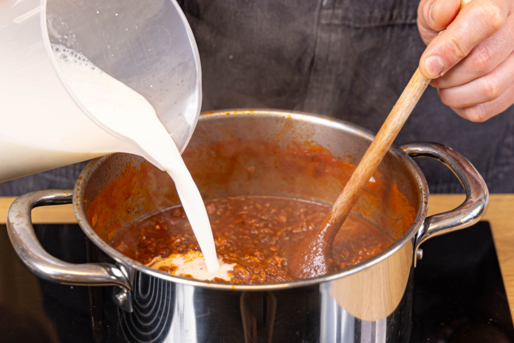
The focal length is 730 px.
range offset the point at (345, 171) behind the wooden spoon handle located at (379, 147) ... 0.105 meters
the point at (78, 18) depth (from camera) ... 0.474 meters
the point at (221, 21) range from camera ... 0.672 meters
distance the wooden spoon handle located at (379, 147) to the point at (345, 171) ... 0.107 meters
viewer distance to the point at (472, 281) ... 0.595 meters
